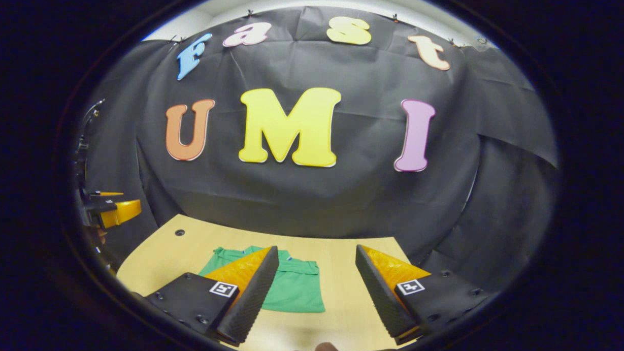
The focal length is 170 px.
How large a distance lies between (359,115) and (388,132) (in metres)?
0.12

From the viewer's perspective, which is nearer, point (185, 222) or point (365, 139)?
point (365, 139)

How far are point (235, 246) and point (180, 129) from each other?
65.4 centimetres

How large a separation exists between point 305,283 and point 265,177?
1.474ft

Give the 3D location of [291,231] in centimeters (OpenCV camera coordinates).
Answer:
(-8.8, 27.5, 66.8)

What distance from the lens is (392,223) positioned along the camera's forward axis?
629 mm

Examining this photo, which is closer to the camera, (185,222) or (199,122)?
(199,122)

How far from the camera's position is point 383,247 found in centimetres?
59.8

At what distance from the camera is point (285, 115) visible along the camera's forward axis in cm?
53.8

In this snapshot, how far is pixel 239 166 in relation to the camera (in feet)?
1.93

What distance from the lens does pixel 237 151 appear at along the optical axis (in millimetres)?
578

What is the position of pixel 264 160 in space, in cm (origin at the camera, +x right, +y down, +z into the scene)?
(-17.4, -6.4, 58.2)

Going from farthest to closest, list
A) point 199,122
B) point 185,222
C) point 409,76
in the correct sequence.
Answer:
point 185,222 → point 199,122 → point 409,76

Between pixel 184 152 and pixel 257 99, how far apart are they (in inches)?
17.05

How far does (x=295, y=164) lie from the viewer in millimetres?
580

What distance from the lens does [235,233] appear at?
0.64 metres

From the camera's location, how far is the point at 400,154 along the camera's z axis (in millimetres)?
538

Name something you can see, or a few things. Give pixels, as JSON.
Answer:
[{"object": "table", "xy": [153, 255]}]
